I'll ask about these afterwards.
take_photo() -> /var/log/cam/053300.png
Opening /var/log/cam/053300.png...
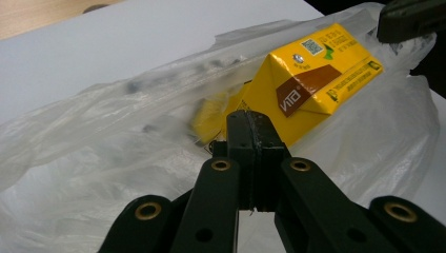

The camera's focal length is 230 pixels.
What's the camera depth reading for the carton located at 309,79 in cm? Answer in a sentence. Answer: From where the picture was taken, the carton located at 309,79 is about 10.4 centimeters away.
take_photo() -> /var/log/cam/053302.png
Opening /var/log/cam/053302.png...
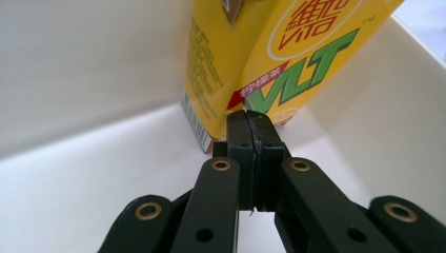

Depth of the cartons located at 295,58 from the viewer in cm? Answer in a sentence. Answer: From the viewpoint of this photo, the cartons located at 295,58 are 8.6 centimeters away.
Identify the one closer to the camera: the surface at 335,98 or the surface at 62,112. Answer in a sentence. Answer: When the surface at 335,98 and the surface at 62,112 are compared by distance to the camera, the closer is the surface at 62,112.
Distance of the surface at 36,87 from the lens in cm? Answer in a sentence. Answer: The z-distance from the camera to the surface at 36,87 is 10.0 centimeters.
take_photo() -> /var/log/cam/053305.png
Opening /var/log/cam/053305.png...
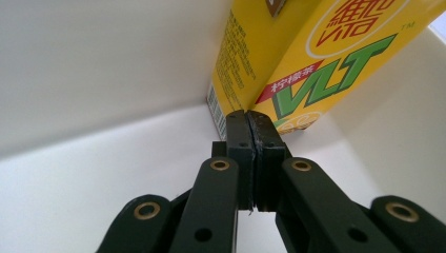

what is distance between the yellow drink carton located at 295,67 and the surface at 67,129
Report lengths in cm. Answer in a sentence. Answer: distance from the yellow drink carton located at 295,67 to the surface at 67,129 is roughly 12.5 centimeters
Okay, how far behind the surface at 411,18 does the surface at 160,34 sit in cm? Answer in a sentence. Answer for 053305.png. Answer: Relative to the surface at 411,18, the surface at 160,34 is further back by 2.4 centimeters.
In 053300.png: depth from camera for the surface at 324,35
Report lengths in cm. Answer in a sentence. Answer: The range from the camera to the surface at 324,35 is 12.3 centimeters.
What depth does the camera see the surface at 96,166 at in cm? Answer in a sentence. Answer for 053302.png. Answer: The surface at 96,166 has a depth from the camera of 12.9 centimeters.
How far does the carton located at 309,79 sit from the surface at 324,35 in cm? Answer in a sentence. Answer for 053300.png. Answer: Measured in 3D, the distance from the surface at 324,35 to the carton located at 309,79 is 3.7 centimeters.
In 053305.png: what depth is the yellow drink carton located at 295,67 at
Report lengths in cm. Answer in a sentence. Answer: From the lens, the yellow drink carton located at 295,67 is about 8.4 centimeters away.
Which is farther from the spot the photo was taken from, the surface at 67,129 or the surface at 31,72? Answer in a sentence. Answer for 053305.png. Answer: Comparing the surface at 67,129 with the surface at 31,72, the object at greater depth is the surface at 67,129.
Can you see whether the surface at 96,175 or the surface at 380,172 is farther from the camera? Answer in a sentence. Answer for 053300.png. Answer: Of the two, the surface at 96,175 and the surface at 380,172, the farther is the surface at 380,172.
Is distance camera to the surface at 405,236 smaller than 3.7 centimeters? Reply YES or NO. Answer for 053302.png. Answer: NO
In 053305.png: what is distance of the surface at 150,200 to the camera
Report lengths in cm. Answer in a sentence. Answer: Seen from the camera, the surface at 150,200 lies at a depth of 6.1 centimeters.
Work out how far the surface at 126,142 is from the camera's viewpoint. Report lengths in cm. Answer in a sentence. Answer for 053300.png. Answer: Along the camera's viewing axis, the surface at 126,142 is 17.2 centimeters out.
